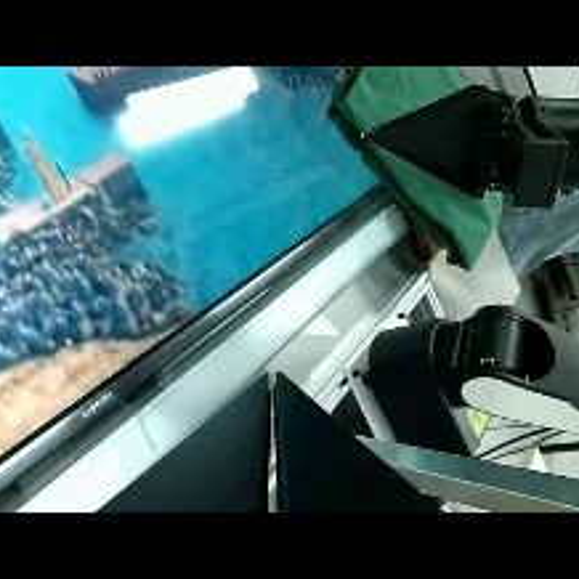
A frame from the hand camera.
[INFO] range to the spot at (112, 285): 18 inches
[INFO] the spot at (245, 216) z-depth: 23 inches
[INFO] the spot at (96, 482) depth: 16 inches
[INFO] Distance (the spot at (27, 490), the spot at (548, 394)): 16 inches
